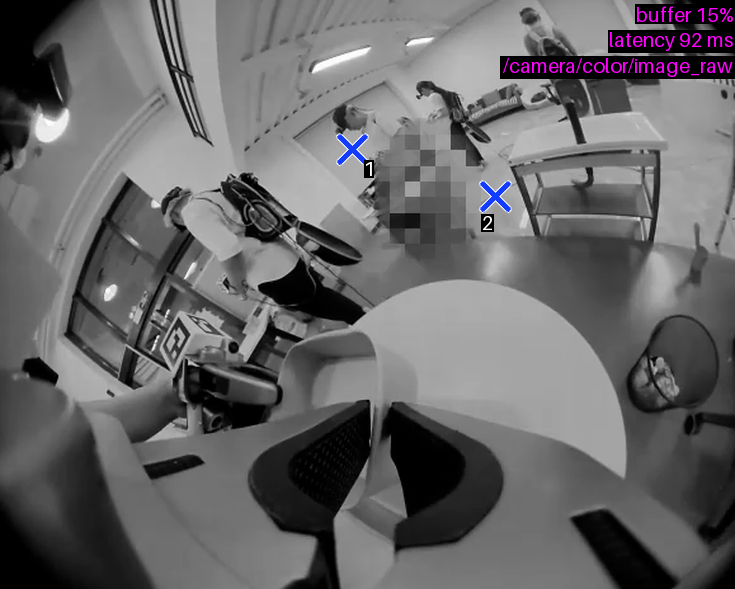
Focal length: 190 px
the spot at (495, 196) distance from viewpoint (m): 1.8
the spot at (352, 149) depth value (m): 3.7
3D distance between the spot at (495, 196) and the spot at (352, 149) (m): 3.3
